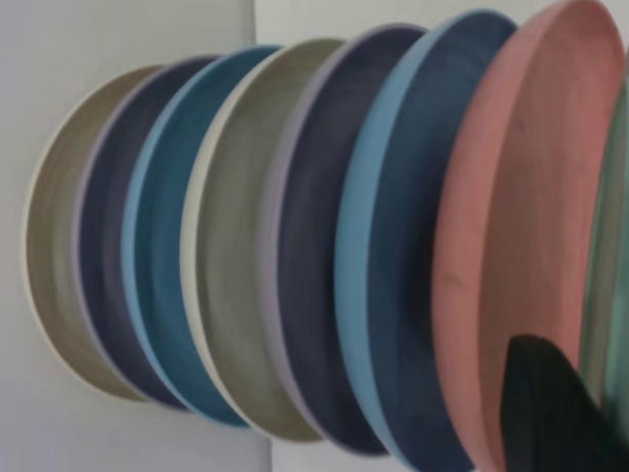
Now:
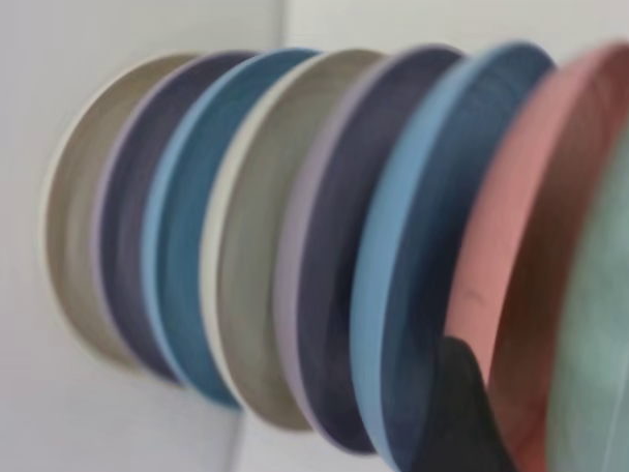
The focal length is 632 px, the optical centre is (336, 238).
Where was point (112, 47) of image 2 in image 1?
[79, 83]
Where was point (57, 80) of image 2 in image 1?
[30, 126]
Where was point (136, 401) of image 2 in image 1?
[167, 428]
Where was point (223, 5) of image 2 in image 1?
[183, 21]
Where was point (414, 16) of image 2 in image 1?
out of view
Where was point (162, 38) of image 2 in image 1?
[128, 66]
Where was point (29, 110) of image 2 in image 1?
[8, 161]
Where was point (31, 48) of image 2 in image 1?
out of view
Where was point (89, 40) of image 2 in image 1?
[55, 82]
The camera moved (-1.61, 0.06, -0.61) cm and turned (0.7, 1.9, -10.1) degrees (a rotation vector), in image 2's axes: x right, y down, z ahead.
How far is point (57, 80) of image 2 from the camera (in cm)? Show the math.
In image 1: (30, 126)
Lens distortion: small
Without the rotation = (30, 126) rotated by (-0.7, -1.9, 10.1) degrees = (29, 78)
Parallax in x = 29 - 57 = -28 px
Pixels from centre = 29 - 336 = -307 px
Depth = (focal length · move right - pixels from centre · move ahead) / parallax = (632 · (-1.61) - (-307) · (-0.61)) / (-28) = (-1017.52 - 187.27) / (-28) = -1204.79 / (-28) = 43.0 cm
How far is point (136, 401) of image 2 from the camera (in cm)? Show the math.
In image 1: (167, 428)
Lens distortion: small
Without the rotation = (167, 428) rotated by (-0.7, -1.9, 10.1) degrees = (112, 403)
Parallax in x = 112 - 136 = -24 px
Pixels from centre = 112 - 336 = -224 px
Depth = (focal length · move right - pixels from centre · move ahead) / parallax = (632 · (-1.61) - (-224) · (-0.61)) / (-24) = (-1017.52 - 136.64) / (-24) = -1154.16 / (-24) = 48.1 cm
